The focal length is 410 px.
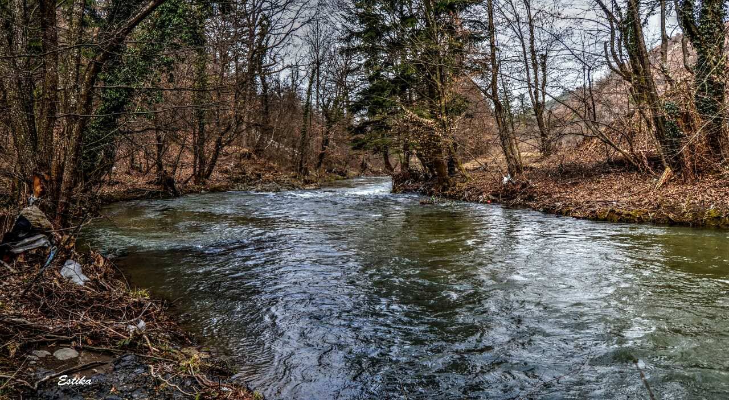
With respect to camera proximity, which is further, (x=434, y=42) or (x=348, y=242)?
(x=434, y=42)

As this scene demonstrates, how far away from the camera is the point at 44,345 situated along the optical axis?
10.5ft

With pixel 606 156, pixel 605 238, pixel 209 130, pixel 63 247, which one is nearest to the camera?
pixel 63 247

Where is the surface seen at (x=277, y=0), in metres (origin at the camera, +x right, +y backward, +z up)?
(-1.26, -5.87, 2.88)

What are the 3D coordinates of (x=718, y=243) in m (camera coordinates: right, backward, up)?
(6.74, -7.72, -0.83)

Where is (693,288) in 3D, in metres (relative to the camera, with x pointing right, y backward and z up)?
(4.39, -5.41, -1.18)

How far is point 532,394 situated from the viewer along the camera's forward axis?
327 cm

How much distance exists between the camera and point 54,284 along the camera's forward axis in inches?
167

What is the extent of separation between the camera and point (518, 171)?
16.8 metres

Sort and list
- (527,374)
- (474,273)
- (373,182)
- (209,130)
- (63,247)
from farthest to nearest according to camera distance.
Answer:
(373,182) > (209,130) > (474,273) > (63,247) > (527,374)

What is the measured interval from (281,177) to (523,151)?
629 inches

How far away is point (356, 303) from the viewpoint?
5320 millimetres

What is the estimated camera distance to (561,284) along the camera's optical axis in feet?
19.0

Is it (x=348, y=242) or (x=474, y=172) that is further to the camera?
(x=474, y=172)

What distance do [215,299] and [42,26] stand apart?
181 inches

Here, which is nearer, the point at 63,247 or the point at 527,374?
the point at 527,374

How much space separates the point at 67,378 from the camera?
2.82 meters

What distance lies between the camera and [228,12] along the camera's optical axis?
698 cm

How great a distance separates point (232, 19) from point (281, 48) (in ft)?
10.7

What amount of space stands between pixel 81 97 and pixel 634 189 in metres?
14.1

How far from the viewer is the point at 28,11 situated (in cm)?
655

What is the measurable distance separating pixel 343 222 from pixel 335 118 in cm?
2065

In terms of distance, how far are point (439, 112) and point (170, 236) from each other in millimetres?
12422
